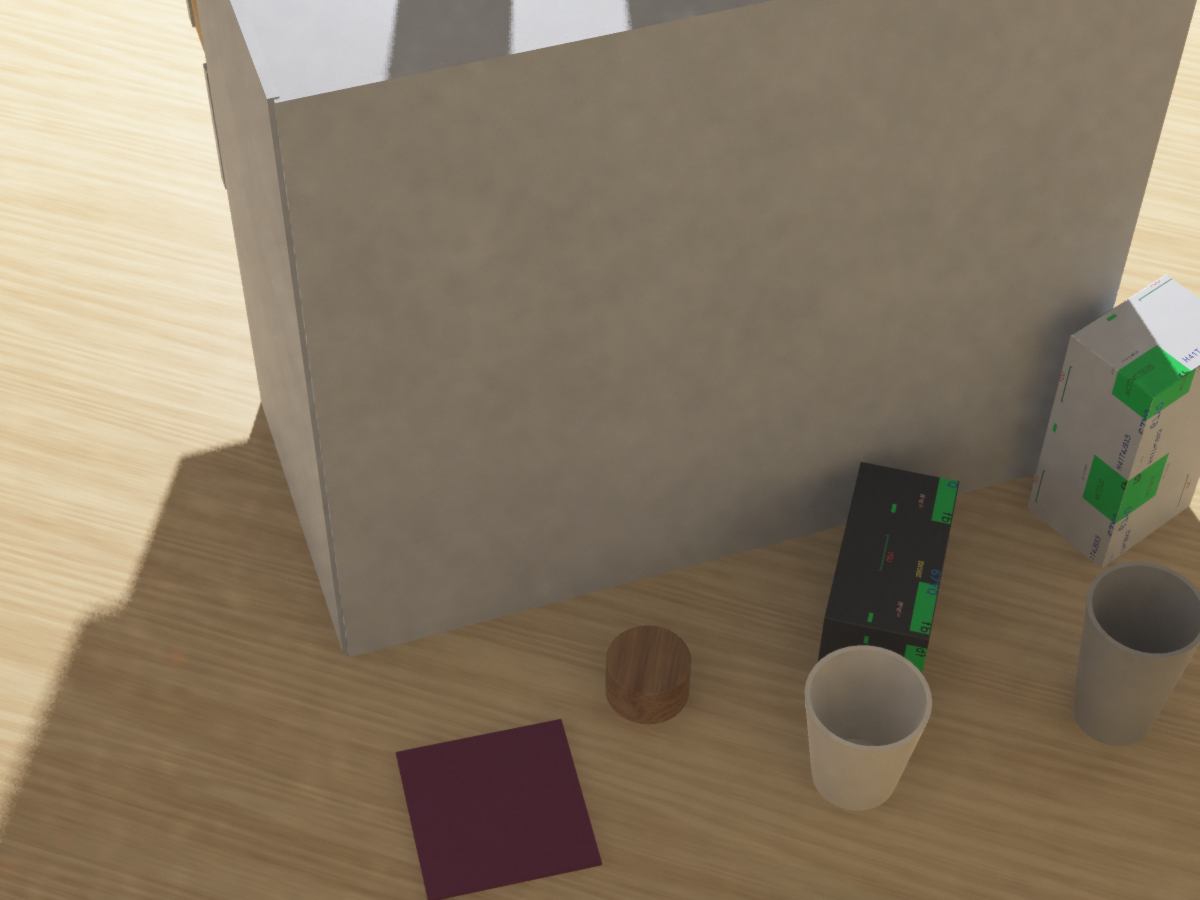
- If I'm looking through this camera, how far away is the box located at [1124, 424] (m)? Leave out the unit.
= 1.27
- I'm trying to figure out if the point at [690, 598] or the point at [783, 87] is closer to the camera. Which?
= point at [783, 87]
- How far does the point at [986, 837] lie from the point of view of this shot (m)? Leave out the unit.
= 1.23
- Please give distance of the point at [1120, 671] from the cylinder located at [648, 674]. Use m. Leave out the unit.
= 0.27
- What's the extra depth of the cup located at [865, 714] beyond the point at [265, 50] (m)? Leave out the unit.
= 0.25
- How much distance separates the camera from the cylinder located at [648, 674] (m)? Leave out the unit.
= 1.26
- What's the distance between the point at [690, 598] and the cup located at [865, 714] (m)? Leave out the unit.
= 0.15
